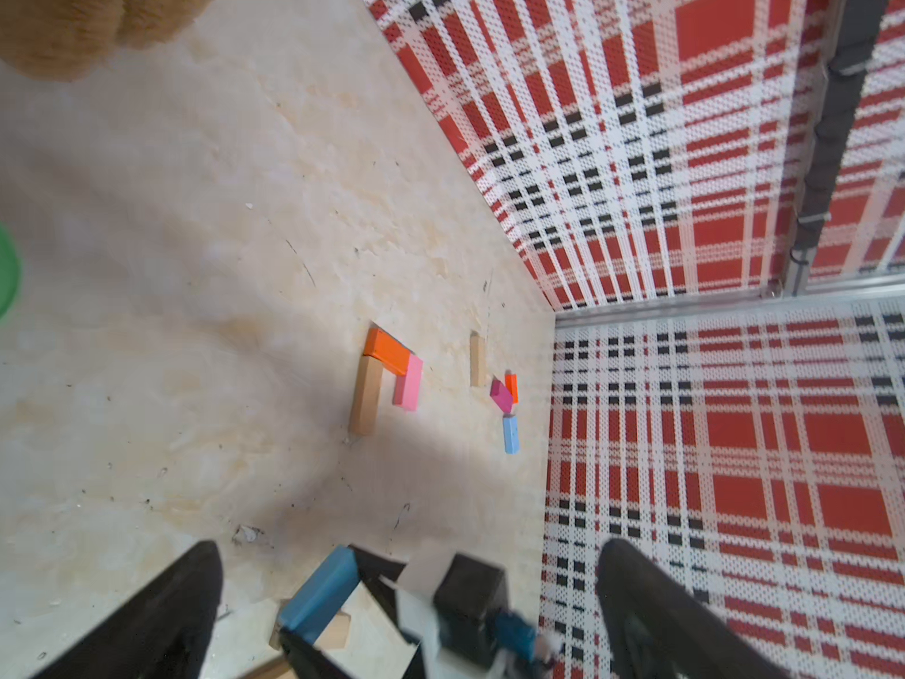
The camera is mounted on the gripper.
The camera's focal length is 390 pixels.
fingertips to the orange block near (386,349):
34 centimetres
L/R of the blue block near (316,603) w.r.t. gripper:
left
the blue block near (316,603) forward offset from fingertips along the approach axis:
9 centimetres
